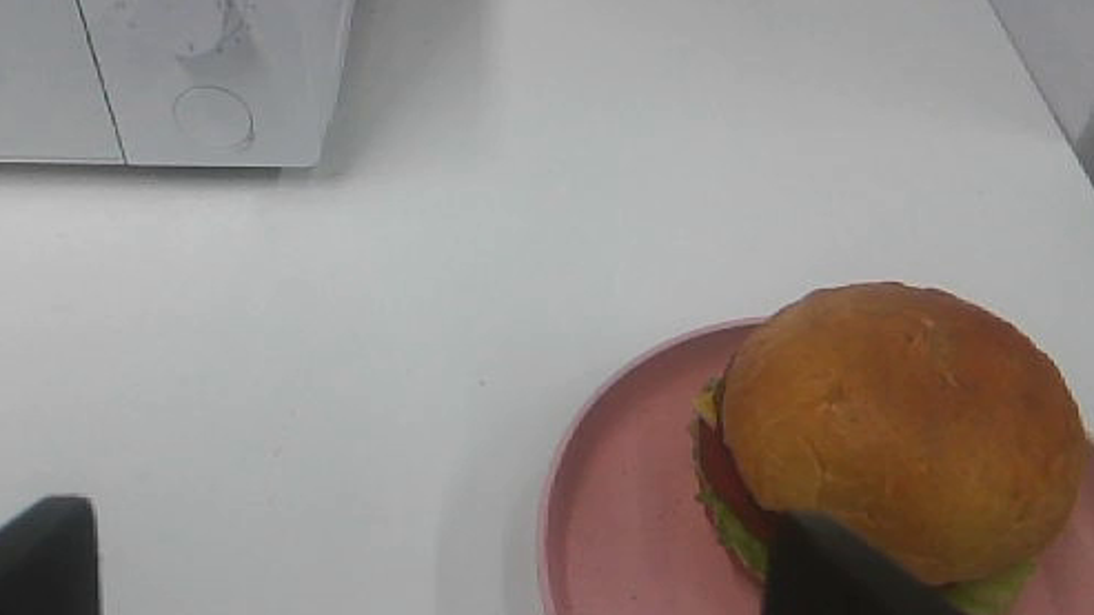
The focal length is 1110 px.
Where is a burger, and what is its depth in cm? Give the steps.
Position in the image: (897, 434)
Edge pixels: (698, 410), (1078, 477)
Apparent span = √((1078 - 698)² + (477 - 410)²) = 386 px
Actual span ≈ 11.5 cm
Depth = focal length × actual span / apparent span = 1110 × 11.5 / 386 = 33.1 cm
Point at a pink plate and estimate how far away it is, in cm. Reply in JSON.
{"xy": [620, 556], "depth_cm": 38.5}
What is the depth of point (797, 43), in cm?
60.4
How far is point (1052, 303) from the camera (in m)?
0.471
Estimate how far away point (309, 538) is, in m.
0.398
